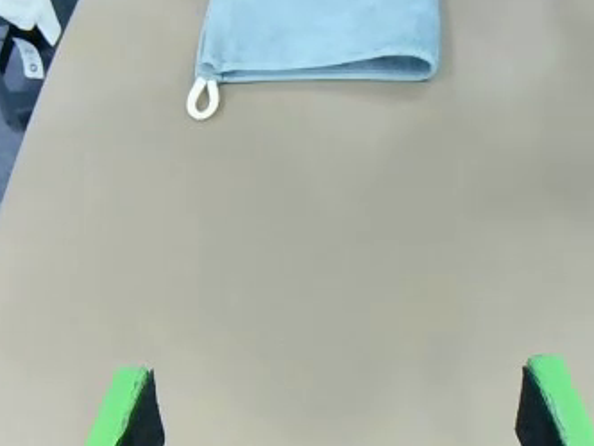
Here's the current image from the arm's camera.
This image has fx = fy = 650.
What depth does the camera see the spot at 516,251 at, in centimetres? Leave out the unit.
36.2
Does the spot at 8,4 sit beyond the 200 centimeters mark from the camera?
no
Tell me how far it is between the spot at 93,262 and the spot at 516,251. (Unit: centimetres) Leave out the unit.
25.0
